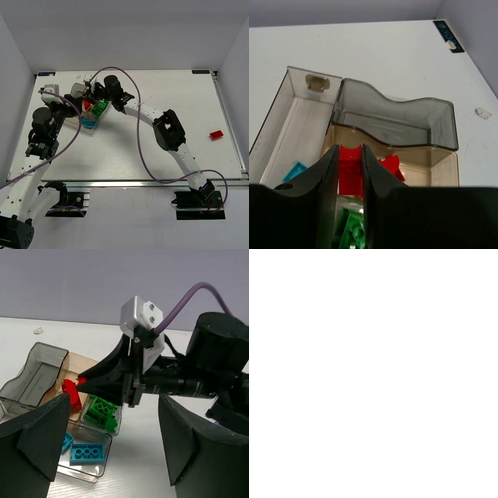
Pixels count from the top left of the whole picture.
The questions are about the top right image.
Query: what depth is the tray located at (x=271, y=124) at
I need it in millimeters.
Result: 256
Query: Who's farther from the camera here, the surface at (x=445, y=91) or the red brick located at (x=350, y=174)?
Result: surface at (x=445, y=91)
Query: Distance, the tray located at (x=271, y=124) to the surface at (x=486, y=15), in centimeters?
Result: 44.4
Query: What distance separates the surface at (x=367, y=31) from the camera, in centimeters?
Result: 44.4
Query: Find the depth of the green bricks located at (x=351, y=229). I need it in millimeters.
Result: 210
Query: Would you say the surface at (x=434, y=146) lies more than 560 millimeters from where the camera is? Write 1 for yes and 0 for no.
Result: 0
